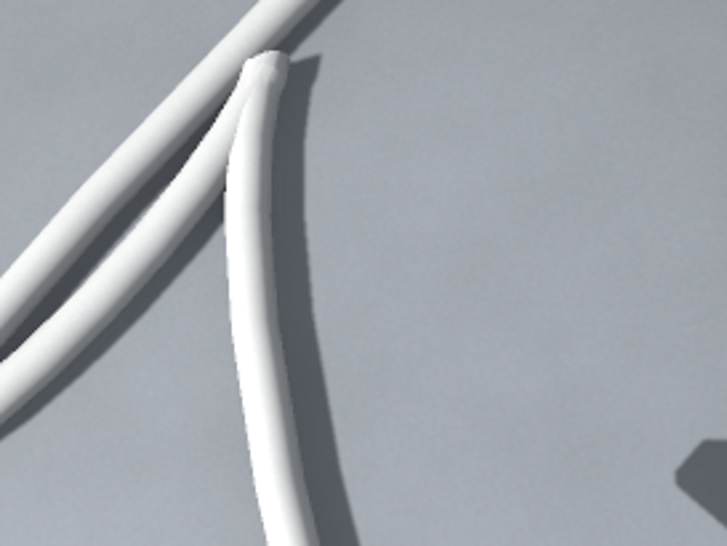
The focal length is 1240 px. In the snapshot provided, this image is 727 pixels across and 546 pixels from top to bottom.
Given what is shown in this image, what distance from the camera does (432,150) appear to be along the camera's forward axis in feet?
0.62

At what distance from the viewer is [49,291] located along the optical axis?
7.21 inches

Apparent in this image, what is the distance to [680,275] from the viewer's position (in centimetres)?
17.6

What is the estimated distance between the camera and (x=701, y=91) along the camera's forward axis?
0.613 ft

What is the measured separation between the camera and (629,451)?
0.549 feet

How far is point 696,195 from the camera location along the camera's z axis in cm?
18.1

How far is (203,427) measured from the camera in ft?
0.57
